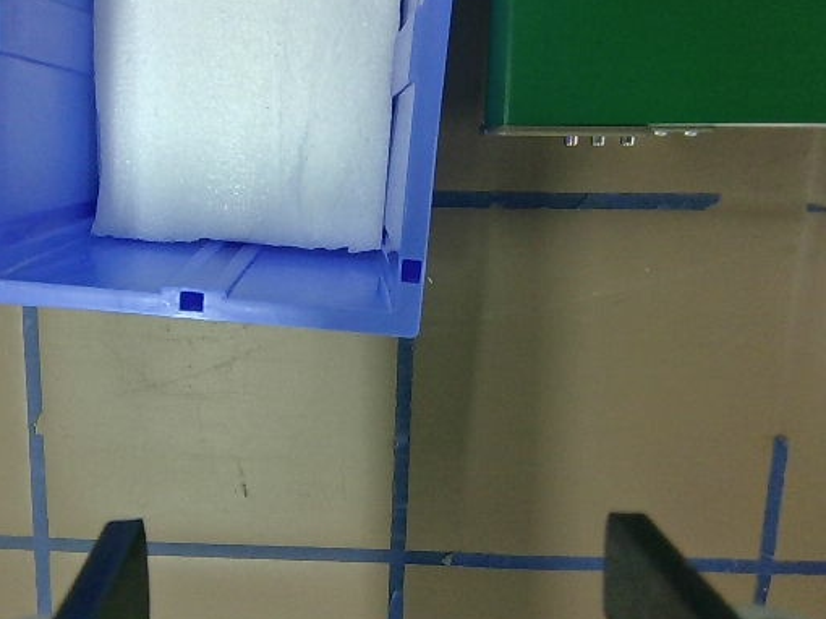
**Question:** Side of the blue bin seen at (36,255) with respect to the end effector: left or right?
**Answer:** Left.

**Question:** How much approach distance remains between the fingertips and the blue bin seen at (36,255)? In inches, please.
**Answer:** 8.3 inches.

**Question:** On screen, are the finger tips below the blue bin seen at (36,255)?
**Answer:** Yes.

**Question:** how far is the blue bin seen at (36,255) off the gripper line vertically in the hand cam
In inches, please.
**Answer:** 1.6 inches up.

